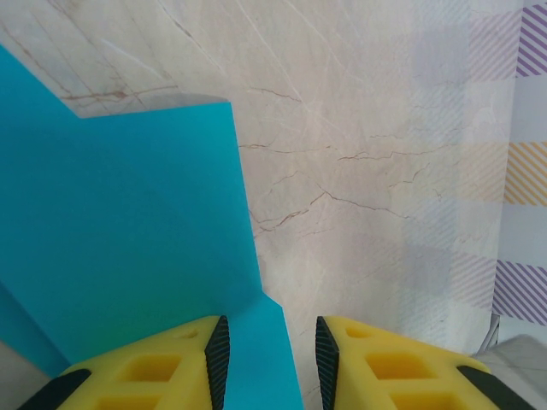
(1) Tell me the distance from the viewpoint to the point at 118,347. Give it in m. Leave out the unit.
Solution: 0.076
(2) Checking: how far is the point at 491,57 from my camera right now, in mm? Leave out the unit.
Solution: 304
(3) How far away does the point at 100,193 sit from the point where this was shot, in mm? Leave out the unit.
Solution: 70
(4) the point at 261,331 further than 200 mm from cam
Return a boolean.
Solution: false
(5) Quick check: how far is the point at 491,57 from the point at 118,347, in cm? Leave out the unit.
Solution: 37.0
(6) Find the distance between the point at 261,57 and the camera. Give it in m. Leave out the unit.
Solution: 0.100
